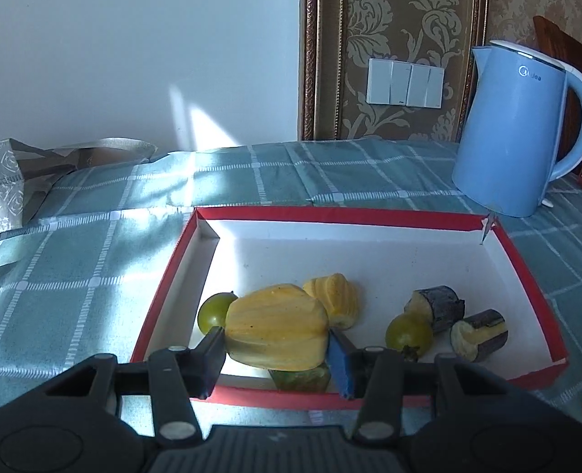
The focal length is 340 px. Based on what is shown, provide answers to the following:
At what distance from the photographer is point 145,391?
0.085 metres

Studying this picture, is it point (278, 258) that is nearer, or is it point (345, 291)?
point (345, 291)

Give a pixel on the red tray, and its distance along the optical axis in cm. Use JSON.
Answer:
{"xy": [529, 277], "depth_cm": 25.2}

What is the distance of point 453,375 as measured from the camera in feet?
0.266

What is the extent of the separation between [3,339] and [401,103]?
718 mm

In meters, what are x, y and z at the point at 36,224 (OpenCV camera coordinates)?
(-0.326, -0.019, 0.346)

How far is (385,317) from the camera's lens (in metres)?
0.260

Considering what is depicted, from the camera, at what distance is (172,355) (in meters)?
0.092

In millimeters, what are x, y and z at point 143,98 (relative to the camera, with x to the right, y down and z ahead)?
(-289, -277, 587)

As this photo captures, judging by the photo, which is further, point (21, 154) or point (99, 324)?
point (21, 154)

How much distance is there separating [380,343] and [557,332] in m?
0.152

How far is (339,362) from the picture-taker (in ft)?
0.360

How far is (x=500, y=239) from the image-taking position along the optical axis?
30.7 centimetres

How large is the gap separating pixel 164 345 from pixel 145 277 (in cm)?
8.7

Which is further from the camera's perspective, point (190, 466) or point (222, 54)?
point (222, 54)

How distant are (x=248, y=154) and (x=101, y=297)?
0.315m

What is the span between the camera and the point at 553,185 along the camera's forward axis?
507 mm

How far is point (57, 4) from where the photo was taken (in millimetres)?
410
